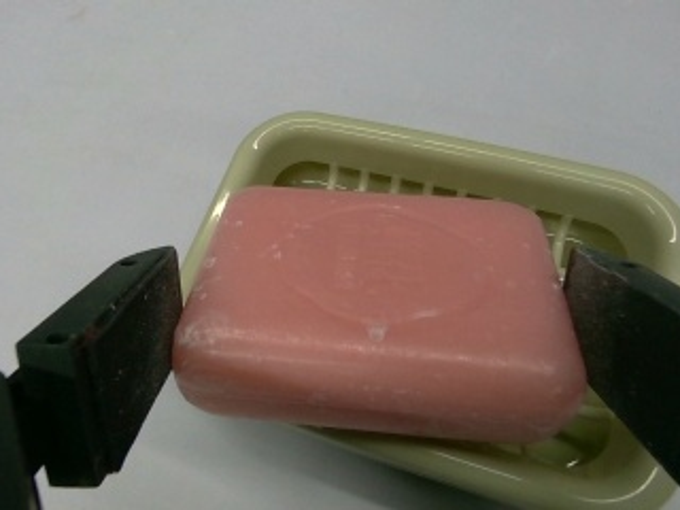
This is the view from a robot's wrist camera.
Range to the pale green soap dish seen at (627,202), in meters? It's about 0.118 m away.
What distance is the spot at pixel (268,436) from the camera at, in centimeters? Roughly 13.4 cm from the viewpoint.
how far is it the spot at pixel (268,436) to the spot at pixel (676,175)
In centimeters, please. Roughly 15.5 cm.
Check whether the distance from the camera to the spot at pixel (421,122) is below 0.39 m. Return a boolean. true
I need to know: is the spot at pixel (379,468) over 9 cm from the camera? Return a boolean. true
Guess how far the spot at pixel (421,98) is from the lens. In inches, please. Estimated at 6.9 in.
